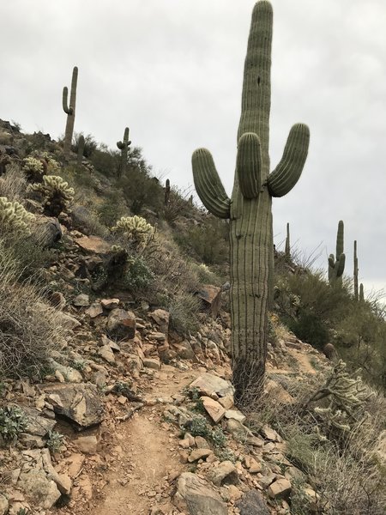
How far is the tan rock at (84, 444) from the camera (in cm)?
339.6
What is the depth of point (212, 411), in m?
4.379
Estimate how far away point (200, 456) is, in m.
3.608
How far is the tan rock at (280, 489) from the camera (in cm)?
350.8
